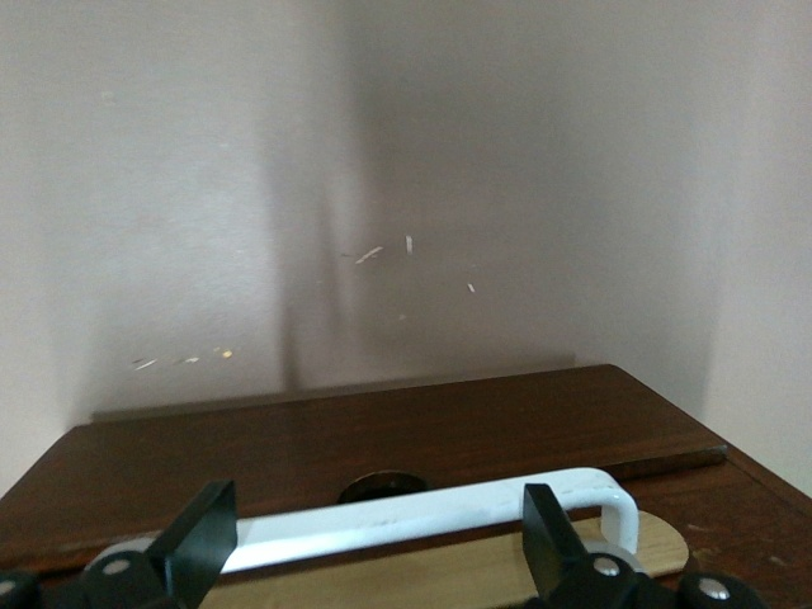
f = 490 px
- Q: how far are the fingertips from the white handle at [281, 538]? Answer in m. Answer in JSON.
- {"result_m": 0.03}
